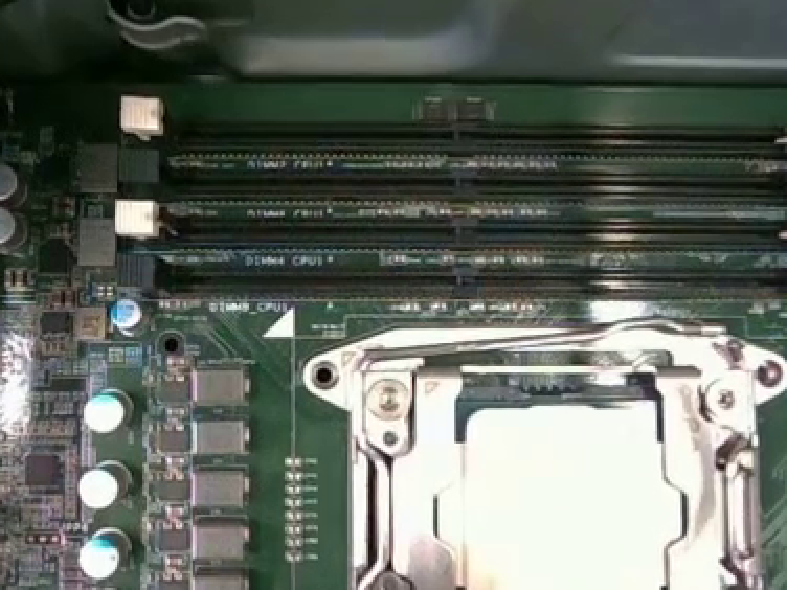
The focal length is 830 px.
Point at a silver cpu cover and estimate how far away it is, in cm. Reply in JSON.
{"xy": [553, 478], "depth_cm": 16.4}
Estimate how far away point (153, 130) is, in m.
0.157
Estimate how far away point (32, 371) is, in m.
0.172
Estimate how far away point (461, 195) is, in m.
0.175
